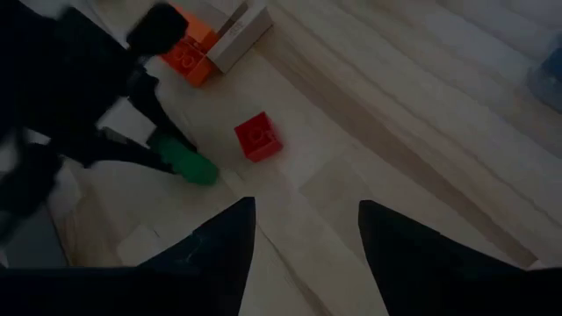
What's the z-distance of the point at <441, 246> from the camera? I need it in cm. about 6.7 centimeters
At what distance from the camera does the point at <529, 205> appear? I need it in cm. about 20.1 centimeters
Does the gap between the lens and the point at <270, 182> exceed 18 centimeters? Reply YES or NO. YES
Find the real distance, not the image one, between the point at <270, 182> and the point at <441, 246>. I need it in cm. about 20.0 centimeters
